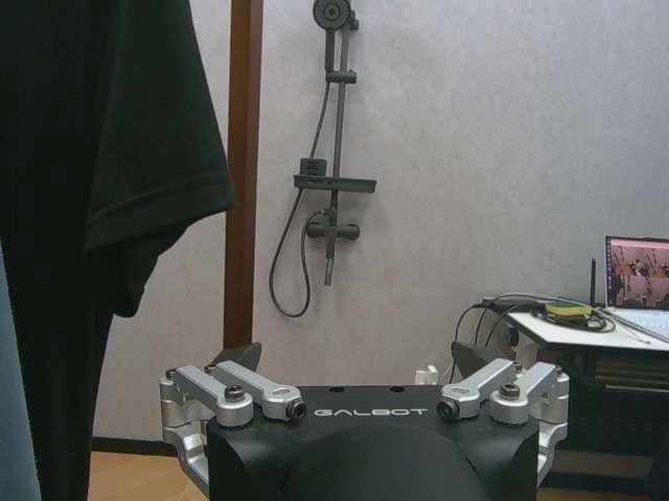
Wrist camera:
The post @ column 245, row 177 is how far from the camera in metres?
0.68
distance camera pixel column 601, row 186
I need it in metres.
1.47
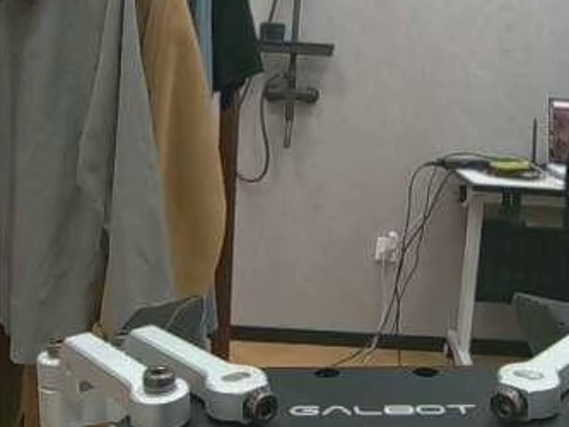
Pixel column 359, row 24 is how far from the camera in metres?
2.36
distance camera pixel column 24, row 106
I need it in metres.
0.93
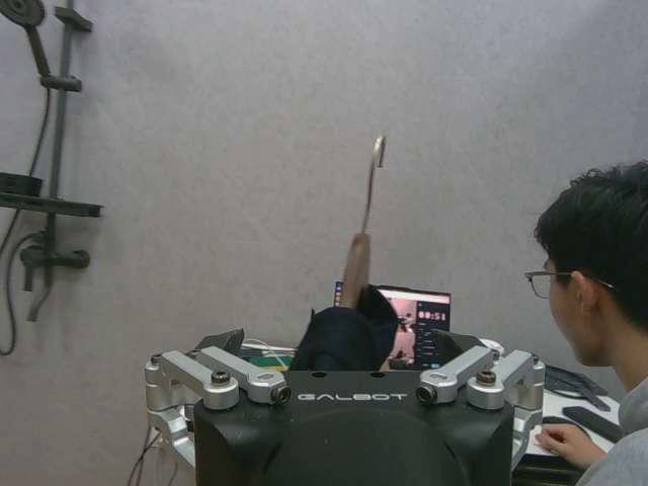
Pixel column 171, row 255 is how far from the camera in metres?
1.27
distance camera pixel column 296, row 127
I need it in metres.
1.26
